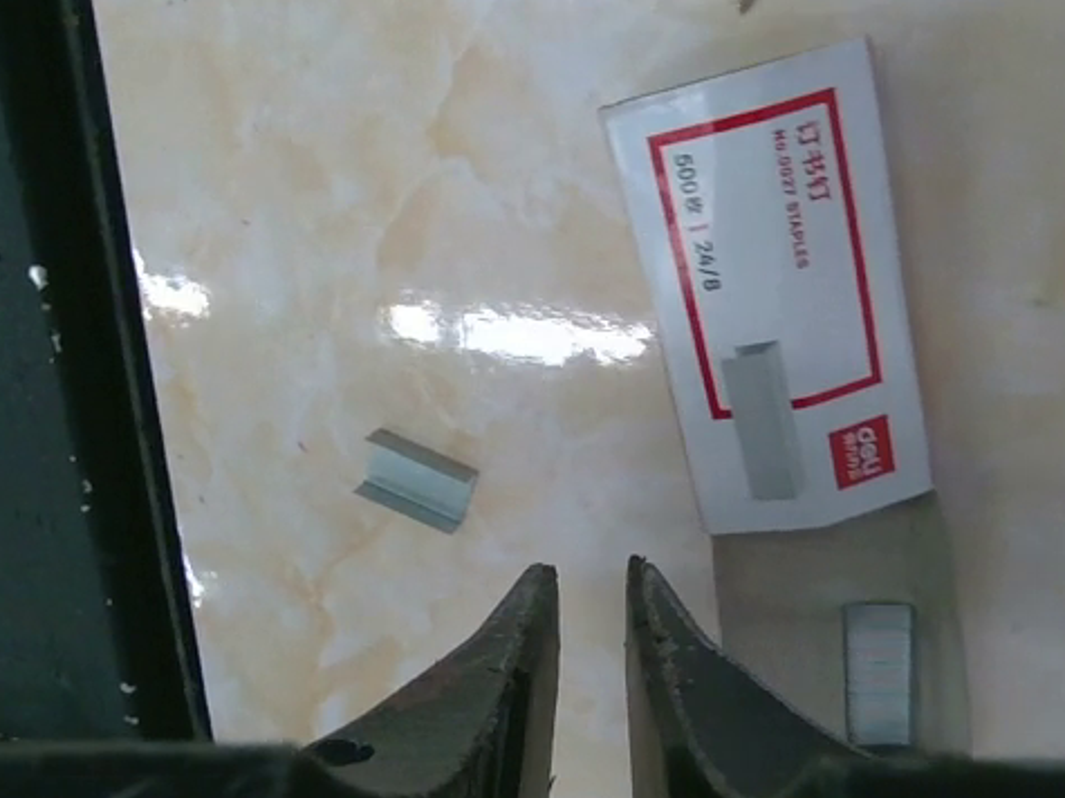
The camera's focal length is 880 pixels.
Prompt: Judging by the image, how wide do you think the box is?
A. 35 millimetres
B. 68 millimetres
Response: A

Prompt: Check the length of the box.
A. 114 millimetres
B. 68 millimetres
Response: B

